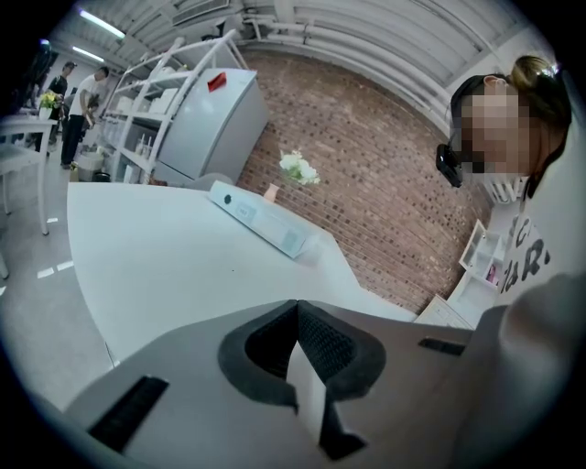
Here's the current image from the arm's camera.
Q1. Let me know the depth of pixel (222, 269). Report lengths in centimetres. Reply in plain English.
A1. In camera coordinates, pixel (222, 269) has a depth of 17.4 centimetres.

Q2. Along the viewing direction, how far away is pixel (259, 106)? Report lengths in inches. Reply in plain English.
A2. The estimated depth of pixel (259, 106) from the camera is 35.9 inches.

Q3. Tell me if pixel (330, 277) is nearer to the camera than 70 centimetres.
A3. yes

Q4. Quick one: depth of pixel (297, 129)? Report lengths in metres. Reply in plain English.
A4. Pixel (297, 129) has a depth from the camera of 1.230 metres.

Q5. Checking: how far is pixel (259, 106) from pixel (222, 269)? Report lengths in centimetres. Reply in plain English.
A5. Measured in 3D, the distance from pixel (259, 106) to pixel (222, 269) is 135.3 centimetres.

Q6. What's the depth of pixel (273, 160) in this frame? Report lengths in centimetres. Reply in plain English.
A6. From where the picture was taken, pixel (273, 160) is about 131.7 centimetres away.

